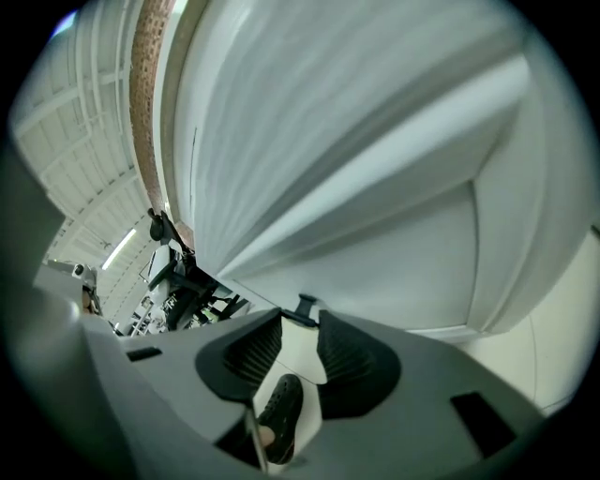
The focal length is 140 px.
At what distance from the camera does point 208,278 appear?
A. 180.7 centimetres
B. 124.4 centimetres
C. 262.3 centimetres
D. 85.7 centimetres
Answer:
D.
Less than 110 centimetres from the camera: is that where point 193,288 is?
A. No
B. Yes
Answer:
B.
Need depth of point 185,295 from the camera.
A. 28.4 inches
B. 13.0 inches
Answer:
A.
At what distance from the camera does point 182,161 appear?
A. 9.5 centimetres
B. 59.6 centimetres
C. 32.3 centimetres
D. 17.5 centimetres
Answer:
C.
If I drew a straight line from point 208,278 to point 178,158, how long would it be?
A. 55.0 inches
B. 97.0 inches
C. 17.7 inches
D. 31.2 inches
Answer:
D.
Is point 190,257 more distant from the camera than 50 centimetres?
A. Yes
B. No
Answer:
A.
